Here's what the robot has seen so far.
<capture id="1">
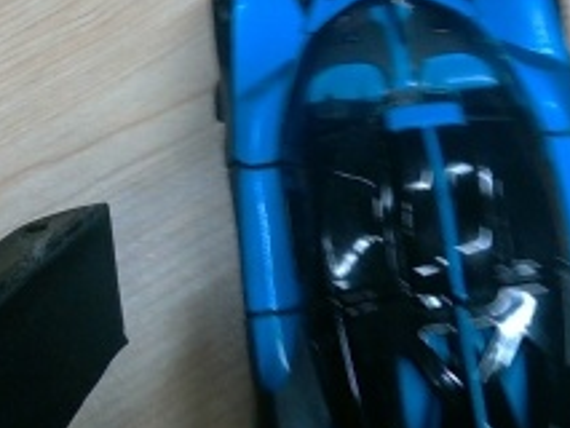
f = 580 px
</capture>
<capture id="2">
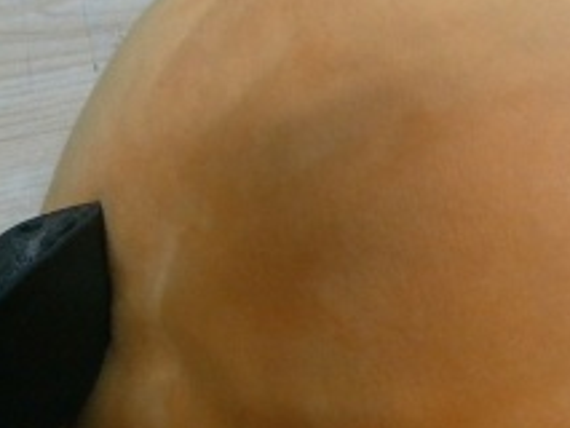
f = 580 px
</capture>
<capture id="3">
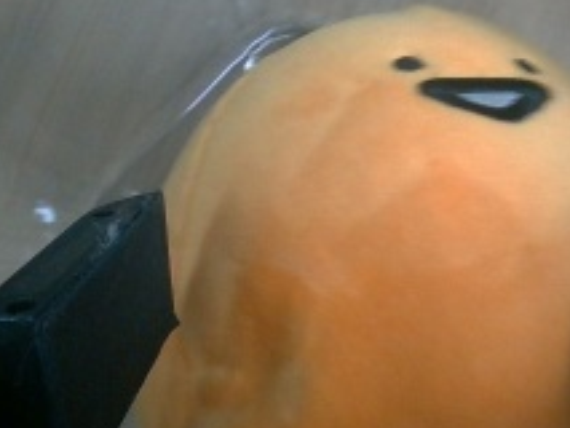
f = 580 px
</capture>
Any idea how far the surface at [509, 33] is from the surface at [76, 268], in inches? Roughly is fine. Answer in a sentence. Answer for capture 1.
In the real scene, the surface at [509, 33] and the surface at [76, 268] are separated by 3 inches, point to point.
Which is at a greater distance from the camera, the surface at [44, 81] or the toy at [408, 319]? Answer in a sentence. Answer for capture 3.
Checking the surface at [44, 81] against the toy at [408, 319], the farther from the camera turns out to be the surface at [44, 81].
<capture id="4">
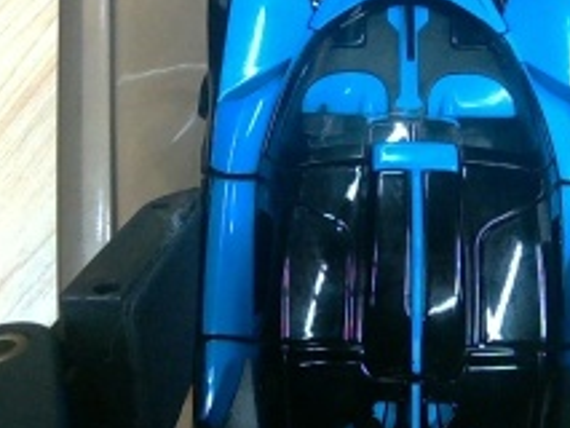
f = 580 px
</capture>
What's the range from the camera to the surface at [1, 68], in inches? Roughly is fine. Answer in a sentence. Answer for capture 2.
The surface at [1, 68] has a depth from the camera of 8 inches.
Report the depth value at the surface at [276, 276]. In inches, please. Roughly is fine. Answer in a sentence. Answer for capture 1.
The range from the camera to the surface at [276, 276] is 3 inches.
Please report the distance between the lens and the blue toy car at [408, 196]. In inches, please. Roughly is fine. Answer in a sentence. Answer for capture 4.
The depth at the blue toy car at [408, 196] is 3 inches.
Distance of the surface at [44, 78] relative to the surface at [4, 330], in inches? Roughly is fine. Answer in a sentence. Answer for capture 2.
The distance of the surface at [4, 330] from the surface at [44, 78] is about 6 inches.
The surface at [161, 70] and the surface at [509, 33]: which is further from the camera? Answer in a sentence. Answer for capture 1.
From the camera's viewpoint, the farther of the surface at [161, 70] and the surface at [509, 33] is the surface at [161, 70].
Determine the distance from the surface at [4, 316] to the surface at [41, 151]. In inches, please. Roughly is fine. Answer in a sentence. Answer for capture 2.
The surface at [4, 316] and the surface at [41, 151] sit about 5 inches from each other.
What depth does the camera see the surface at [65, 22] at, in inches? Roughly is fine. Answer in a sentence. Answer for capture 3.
The surface at [65, 22] sits 9 inches from the camera.
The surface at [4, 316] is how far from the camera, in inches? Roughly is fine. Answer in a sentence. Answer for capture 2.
The camera is separated from the surface at [4, 316] by 3 inches.
